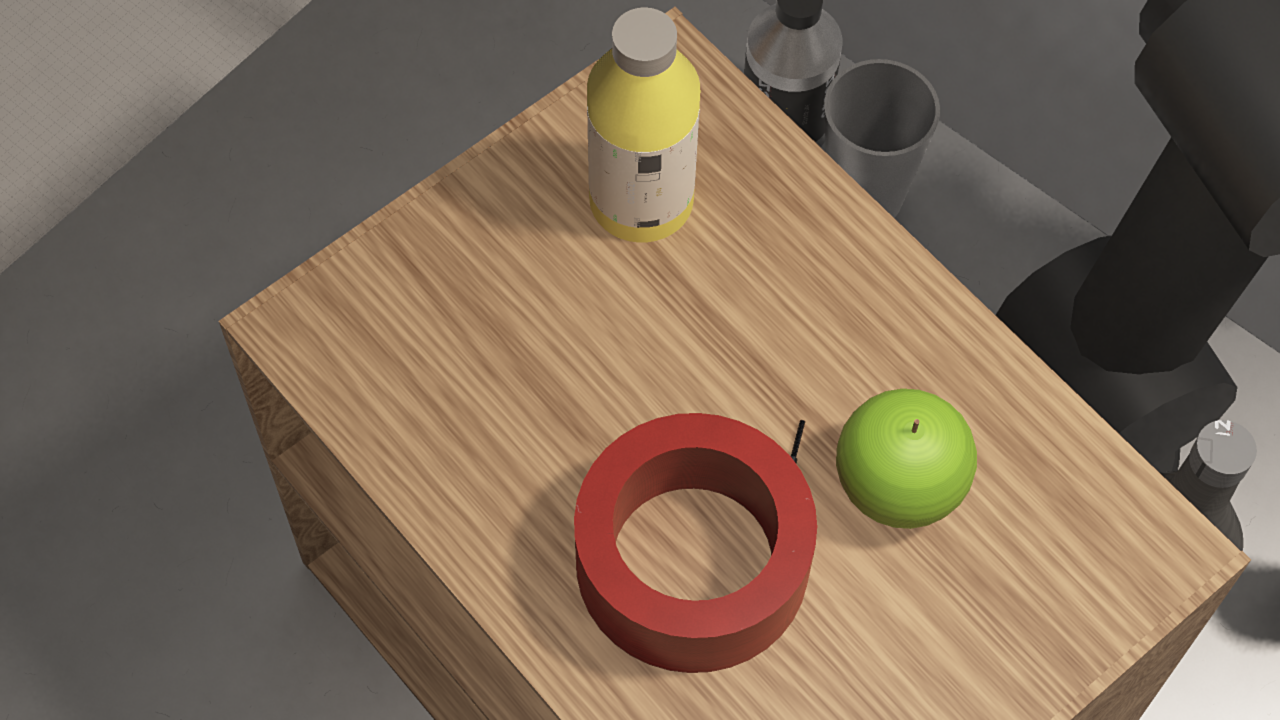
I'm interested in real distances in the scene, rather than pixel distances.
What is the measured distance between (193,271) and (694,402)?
0.530 metres

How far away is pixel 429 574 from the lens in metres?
1.196

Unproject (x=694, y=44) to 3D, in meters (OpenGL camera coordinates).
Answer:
(0.030, 0.171, -1.167)

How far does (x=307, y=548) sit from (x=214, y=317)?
0.198 metres

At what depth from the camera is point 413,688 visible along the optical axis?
1.333m

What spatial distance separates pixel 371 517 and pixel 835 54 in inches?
18.16

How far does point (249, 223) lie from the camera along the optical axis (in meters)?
1.491

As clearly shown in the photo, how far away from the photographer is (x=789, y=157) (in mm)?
1134

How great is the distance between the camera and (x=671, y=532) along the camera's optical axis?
40.80 inches

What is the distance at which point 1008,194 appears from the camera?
1.507 m

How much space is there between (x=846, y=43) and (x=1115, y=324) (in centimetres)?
58.9

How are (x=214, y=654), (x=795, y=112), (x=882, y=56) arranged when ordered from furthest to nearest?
(x=882, y=56) > (x=795, y=112) > (x=214, y=654)

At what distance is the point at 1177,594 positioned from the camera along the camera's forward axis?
102.4 cm

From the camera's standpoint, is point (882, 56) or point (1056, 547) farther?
point (882, 56)

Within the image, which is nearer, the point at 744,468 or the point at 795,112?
the point at 744,468

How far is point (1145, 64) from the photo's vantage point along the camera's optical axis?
1083 millimetres

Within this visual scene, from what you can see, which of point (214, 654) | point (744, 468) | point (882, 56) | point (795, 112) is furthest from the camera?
point (882, 56)

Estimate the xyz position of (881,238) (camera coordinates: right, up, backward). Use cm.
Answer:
(12.5, 6.3, -111.2)

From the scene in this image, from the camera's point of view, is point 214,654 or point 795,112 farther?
point 795,112

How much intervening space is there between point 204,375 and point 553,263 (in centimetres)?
41.9

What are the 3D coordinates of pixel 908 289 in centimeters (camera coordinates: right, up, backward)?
(13.7, 3.6, -109.9)

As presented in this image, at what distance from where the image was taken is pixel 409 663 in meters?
1.340

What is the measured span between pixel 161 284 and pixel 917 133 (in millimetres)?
523
